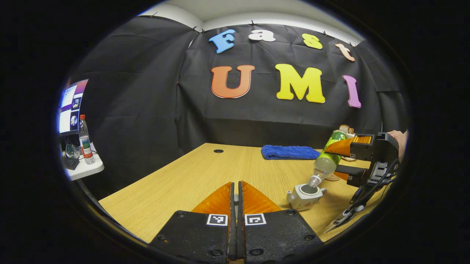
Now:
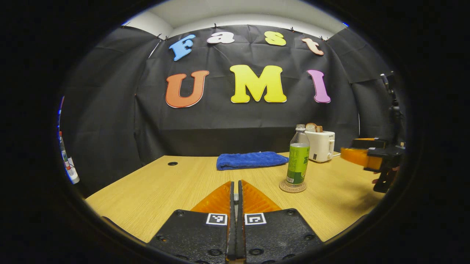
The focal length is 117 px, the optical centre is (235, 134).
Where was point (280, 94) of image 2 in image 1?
[320, 95]
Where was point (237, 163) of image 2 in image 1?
[282, 154]
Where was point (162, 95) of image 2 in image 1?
[207, 85]
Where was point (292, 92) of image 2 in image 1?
[329, 95]
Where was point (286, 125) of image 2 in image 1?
[324, 125]
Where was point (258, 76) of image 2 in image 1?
[301, 76]
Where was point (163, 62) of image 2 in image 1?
[204, 53]
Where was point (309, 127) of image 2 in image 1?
[342, 128]
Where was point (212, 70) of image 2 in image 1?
[258, 66]
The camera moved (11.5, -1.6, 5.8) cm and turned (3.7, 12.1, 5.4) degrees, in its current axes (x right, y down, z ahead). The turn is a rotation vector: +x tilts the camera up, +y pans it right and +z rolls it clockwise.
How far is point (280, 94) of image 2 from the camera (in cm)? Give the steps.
In image 1: (320, 95)
Lens distortion: too large to triangulate
Estimated depth ≈ 63.8 cm
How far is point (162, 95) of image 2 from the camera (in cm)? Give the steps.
In image 1: (207, 85)
Lens distortion: too large to triangulate
Estimated depth ≈ 65.5 cm
